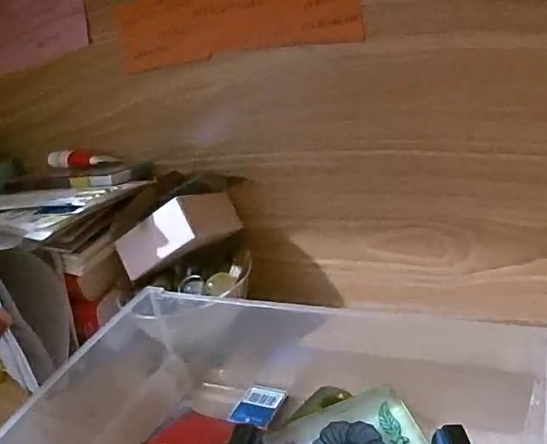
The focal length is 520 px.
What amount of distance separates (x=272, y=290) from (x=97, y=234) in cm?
15.3

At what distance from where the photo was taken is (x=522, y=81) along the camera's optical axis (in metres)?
0.293

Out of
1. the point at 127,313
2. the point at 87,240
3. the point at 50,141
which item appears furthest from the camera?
the point at 50,141

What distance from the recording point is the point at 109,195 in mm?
369

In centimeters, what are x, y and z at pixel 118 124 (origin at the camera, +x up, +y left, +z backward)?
(8.9, 13.8, -44.3)

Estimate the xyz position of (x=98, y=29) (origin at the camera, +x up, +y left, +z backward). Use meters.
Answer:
(0.169, 0.153, -0.412)

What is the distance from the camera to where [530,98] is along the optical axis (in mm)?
295

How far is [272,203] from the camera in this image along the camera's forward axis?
0.408 meters

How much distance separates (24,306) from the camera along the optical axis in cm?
35.6

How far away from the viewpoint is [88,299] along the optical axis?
390 mm

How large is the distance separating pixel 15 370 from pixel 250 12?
334 mm

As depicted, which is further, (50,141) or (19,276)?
(50,141)

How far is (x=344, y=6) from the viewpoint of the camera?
0.325m

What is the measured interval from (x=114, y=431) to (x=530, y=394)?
250 mm

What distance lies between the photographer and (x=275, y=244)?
0.422 meters

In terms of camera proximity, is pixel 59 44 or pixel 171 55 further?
pixel 59 44

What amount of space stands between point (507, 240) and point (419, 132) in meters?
0.098

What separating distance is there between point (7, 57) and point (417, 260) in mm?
445

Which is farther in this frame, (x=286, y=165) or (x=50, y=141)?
(x=50, y=141)

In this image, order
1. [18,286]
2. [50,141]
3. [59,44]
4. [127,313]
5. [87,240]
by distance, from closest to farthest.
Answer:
1. [127,313]
2. [18,286]
3. [87,240]
4. [59,44]
5. [50,141]

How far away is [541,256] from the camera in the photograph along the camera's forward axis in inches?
12.96

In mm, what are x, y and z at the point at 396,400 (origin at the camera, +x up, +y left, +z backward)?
(-42, -29, -114)

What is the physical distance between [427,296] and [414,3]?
21.5 centimetres
